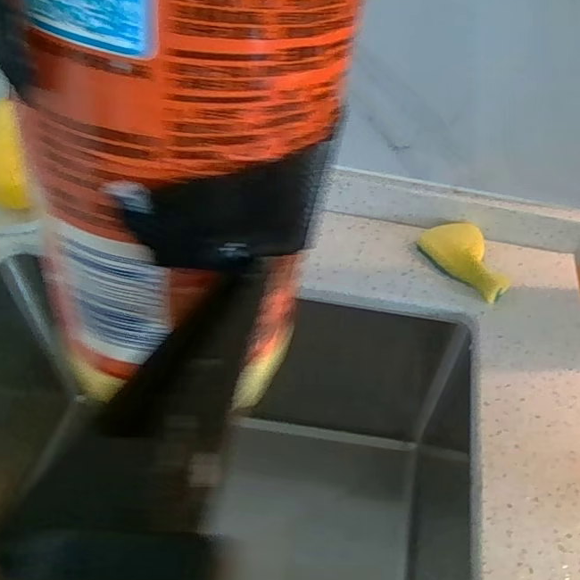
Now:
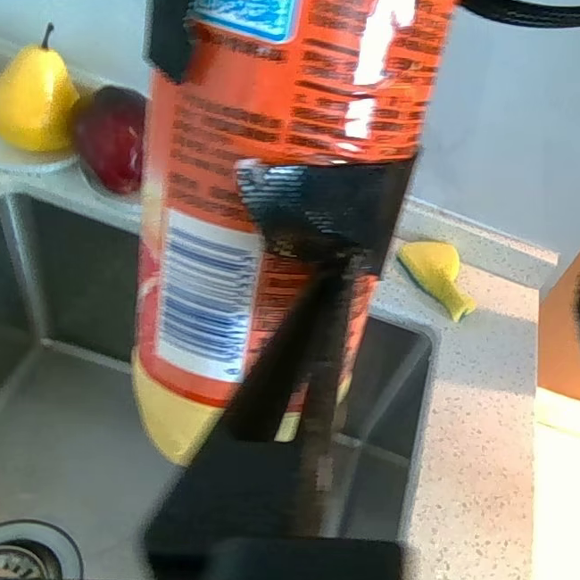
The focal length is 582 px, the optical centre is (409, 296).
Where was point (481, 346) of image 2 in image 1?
[523, 325]
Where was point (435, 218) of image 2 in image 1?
[450, 198]
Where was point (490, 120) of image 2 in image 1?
[489, 81]
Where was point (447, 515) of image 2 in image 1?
[519, 513]
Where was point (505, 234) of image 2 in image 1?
[527, 201]
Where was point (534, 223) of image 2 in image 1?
[556, 183]
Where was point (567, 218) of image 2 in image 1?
out of view
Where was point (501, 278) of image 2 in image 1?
[530, 249]
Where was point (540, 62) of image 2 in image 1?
[532, 7]
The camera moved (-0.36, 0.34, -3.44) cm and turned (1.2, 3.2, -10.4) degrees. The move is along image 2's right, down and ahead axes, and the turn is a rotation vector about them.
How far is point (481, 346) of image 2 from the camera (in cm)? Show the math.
Same point in image 1: (523, 325)
Lens distortion: small
With the camera's turn undone = (523, 325) rotated by (-1.2, -3.2, 10.4) degrees = (482, 354)
Parallax in y = 354 - 346 = 8 px, too small to triangulate
Estimated depth ≈ 54.9 cm
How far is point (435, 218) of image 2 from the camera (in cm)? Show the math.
Same point in image 1: (450, 198)
Lens distortion: small
With the camera's turn undone = (450, 198) rotated by (-1.2, -3.2, 10.4) degrees = (433, 217)
Parallax in x = 433 - 435 = -2 px, too small to triangulate
Estimated depth ≈ 56.4 cm
